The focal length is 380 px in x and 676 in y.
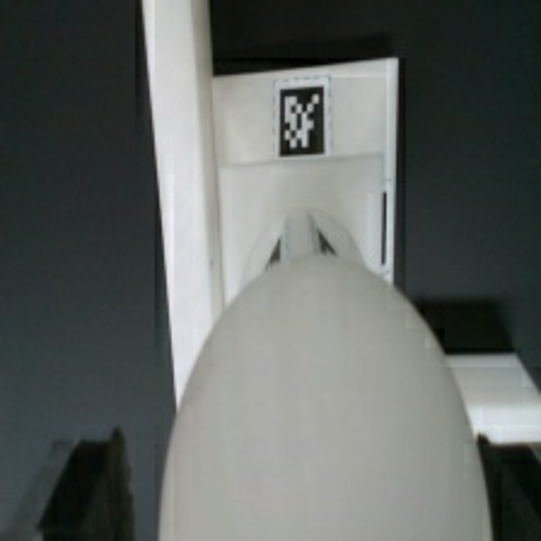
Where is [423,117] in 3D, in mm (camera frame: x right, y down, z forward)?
(71, -40, 181)

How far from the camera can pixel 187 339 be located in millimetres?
177

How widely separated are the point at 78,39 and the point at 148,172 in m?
0.048

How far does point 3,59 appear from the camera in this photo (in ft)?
0.627

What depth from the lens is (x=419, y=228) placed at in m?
0.190

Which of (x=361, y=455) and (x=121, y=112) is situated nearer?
(x=361, y=455)

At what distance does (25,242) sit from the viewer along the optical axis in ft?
0.681

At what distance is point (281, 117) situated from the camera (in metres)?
0.169

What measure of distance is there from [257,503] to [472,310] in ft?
0.556

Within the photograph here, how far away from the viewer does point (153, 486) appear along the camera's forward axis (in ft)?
0.753

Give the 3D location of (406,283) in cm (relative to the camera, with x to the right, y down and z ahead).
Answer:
(6.8, 0.5, 19.5)

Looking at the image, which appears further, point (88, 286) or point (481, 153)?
point (88, 286)

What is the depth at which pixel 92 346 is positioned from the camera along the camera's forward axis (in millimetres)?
216

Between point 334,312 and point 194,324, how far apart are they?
4.59 inches

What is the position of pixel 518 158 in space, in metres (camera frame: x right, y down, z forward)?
(0.115, -0.029, 0.181)

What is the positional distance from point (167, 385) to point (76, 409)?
5.7cm

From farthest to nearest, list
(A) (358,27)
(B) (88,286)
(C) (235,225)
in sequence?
1. (B) (88,286)
2. (A) (358,27)
3. (C) (235,225)

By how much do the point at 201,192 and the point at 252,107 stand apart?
0.106 feet

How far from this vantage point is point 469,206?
0.611ft

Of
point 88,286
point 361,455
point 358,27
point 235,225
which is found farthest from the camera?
point 88,286

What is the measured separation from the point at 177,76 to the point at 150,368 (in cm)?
10.2

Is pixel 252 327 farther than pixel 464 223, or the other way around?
pixel 464 223

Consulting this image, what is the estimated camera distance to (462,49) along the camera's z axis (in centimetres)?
17.4
